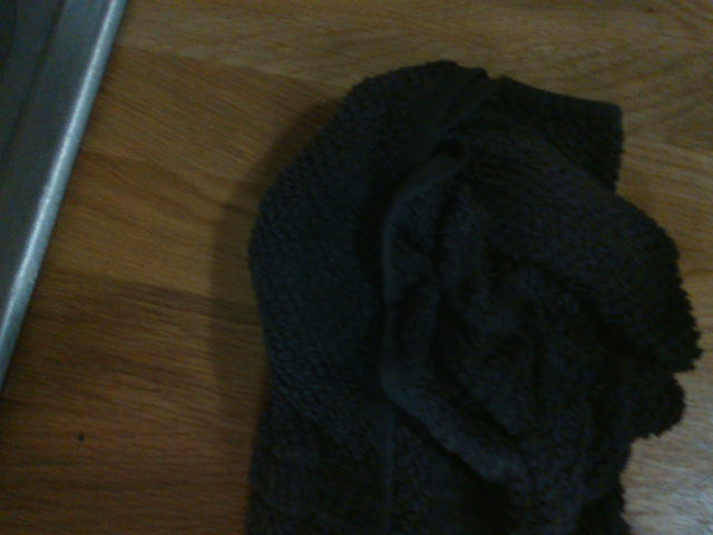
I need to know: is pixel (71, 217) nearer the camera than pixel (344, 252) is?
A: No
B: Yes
A
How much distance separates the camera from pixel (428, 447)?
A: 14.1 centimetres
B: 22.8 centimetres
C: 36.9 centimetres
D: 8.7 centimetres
B
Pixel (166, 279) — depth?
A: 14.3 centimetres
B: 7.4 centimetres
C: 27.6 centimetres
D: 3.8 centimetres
C
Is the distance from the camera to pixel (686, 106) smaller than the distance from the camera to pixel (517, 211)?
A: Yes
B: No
B
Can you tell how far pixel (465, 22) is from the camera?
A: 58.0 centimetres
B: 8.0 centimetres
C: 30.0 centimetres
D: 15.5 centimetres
C
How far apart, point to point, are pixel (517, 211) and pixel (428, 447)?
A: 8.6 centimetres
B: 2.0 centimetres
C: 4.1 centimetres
A
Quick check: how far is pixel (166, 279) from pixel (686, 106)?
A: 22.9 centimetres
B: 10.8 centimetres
A
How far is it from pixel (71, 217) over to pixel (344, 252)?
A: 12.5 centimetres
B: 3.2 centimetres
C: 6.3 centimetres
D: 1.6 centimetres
A
